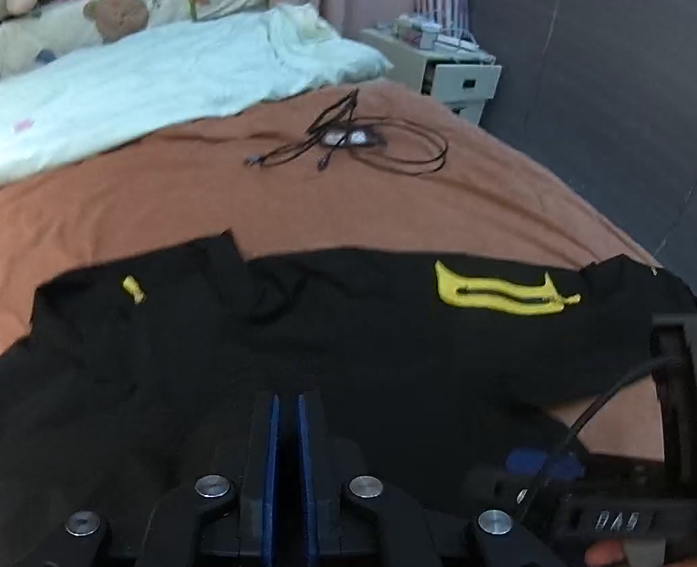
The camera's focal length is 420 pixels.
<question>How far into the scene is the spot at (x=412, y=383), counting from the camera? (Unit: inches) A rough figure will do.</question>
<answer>~14 inches</answer>
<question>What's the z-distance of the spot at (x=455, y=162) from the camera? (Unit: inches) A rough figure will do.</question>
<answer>~26 inches</answer>
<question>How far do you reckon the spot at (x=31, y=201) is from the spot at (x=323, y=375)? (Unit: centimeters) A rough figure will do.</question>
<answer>~49 centimeters</answer>
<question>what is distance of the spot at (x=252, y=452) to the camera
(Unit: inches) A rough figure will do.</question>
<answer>~3 inches</answer>
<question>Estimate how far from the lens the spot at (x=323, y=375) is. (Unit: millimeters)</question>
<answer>~353 millimeters</answer>
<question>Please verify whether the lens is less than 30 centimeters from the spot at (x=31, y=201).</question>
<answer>no</answer>
